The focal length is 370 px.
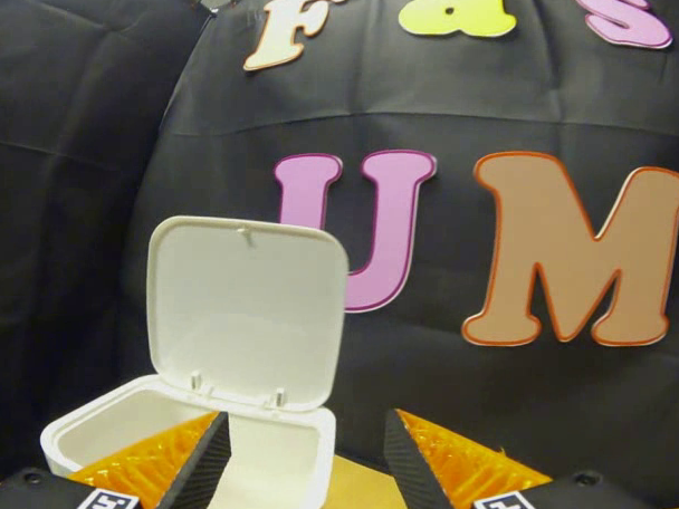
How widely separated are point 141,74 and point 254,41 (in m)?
0.295

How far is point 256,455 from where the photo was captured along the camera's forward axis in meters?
0.294

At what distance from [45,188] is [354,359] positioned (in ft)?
2.491

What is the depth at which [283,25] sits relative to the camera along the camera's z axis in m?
0.699

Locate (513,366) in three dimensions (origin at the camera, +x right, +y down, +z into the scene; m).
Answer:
(0.246, 0.169, 0.450)

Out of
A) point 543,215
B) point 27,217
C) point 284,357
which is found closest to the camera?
point 284,357

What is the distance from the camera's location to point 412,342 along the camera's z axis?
0.525 metres

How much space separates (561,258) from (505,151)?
189 millimetres

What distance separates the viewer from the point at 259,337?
11.58 inches

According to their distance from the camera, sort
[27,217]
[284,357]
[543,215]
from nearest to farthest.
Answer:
[284,357], [543,215], [27,217]

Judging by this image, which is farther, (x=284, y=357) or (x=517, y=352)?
(x=517, y=352)

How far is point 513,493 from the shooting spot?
0.216 ft

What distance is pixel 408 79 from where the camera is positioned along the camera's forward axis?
22.51 inches

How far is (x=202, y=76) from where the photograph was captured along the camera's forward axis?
761 mm

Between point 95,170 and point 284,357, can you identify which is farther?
point 95,170

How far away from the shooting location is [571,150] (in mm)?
436

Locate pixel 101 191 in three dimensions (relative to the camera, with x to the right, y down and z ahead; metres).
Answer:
(-0.539, -0.180, 0.707)

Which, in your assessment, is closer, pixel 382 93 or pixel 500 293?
pixel 500 293

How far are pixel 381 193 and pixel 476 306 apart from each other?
9.48 inches

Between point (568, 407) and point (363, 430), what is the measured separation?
337 mm

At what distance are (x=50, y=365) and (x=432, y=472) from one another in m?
0.886

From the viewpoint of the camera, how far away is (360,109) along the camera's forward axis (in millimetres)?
604

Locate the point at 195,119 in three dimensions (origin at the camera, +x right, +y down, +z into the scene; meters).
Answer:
(-0.319, -0.360, 0.751)
